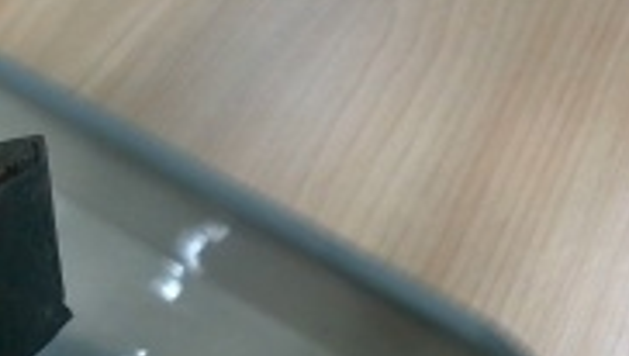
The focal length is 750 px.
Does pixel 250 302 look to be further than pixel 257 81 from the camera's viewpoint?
No

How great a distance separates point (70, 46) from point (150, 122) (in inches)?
1.79

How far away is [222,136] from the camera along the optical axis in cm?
25.7

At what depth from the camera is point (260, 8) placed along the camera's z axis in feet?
0.901

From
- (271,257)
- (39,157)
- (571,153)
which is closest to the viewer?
(39,157)

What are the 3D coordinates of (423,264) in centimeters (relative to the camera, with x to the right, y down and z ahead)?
(3.4, 2.7, 23.5)

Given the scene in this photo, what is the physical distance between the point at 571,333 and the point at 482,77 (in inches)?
3.53

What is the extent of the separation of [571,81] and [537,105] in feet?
0.051

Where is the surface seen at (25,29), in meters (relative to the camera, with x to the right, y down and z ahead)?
(-0.107, -0.055, 0.280)

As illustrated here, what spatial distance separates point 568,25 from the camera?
261 millimetres

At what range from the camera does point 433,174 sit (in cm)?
24.5

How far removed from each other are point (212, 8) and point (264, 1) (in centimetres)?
1.9

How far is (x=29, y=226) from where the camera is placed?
0.083 metres

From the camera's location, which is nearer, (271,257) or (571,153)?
(271,257)

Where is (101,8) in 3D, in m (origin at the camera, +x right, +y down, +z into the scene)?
(-0.079, -0.063, 0.281)

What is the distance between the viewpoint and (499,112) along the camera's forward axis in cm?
25.1

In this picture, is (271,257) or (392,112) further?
(392,112)

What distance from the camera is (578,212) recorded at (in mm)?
237

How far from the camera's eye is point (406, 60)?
262 mm

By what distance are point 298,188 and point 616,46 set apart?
0.399ft

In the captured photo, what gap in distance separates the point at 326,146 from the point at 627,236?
3.95 inches

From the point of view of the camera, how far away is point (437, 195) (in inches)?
9.56

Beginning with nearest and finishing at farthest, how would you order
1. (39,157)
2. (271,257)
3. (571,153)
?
(39,157), (271,257), (571,153)
